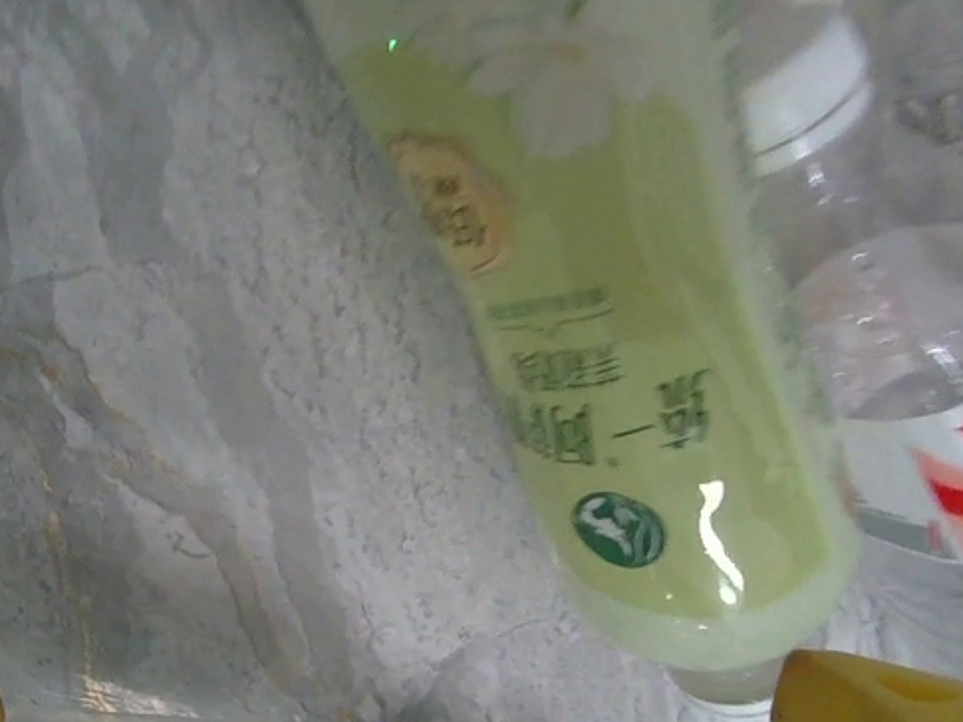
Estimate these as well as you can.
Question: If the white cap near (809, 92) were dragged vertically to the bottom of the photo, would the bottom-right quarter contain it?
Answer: yes

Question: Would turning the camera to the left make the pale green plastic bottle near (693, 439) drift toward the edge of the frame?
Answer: yes

